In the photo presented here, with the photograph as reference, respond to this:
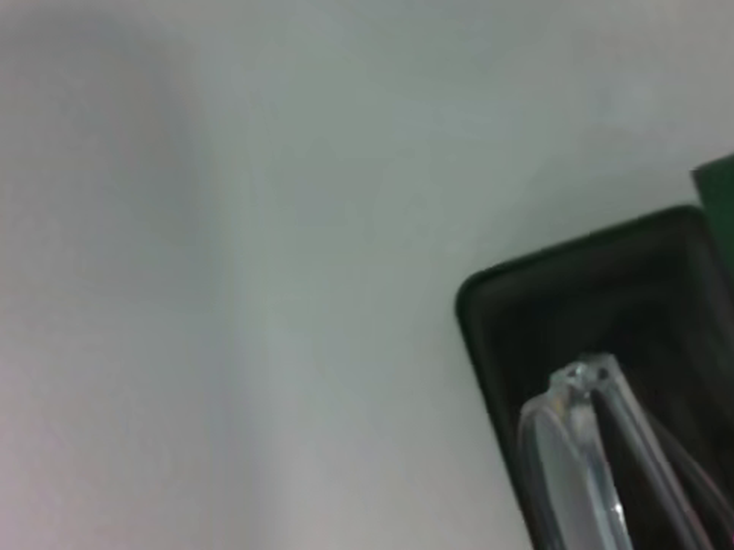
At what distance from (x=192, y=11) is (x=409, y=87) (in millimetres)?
67

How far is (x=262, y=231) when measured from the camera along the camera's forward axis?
254mm

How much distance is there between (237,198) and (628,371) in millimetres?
114

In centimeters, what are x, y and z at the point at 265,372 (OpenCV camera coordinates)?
(-2.7, 2.6, 25.0)

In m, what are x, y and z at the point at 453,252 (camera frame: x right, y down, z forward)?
(0.023, -0.006, 0.245)

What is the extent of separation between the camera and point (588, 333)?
0.234m

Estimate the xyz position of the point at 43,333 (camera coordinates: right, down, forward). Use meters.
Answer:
(-0.089, 0.016, 0.261)

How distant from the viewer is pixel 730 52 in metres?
0.237

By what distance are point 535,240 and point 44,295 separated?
13.6 centimetres

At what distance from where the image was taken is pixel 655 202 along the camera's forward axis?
0.778 ft

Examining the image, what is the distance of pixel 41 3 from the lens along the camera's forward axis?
0.271m

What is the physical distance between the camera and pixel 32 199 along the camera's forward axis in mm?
265

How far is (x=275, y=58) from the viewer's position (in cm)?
25.8

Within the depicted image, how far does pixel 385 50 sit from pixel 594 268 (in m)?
0.083

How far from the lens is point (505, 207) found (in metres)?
0.244

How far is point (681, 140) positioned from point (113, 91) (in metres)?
0.158

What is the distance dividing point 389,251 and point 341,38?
62 mm

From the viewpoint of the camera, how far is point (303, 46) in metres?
0.257
